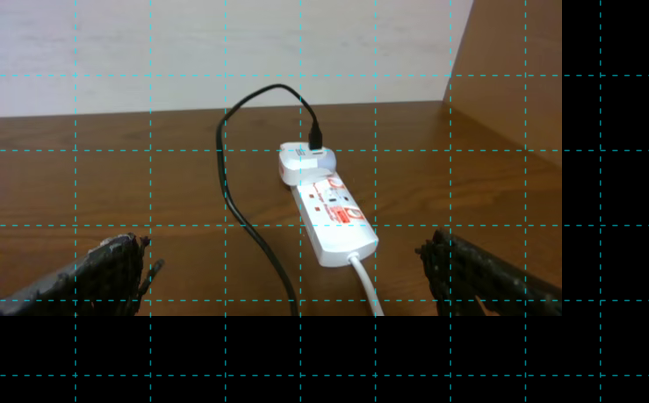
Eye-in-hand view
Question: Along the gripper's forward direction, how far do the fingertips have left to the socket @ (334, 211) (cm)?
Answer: Roughly 19.1 cm ahead of the tips.

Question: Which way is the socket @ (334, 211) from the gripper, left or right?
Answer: Pretty sure it's right.

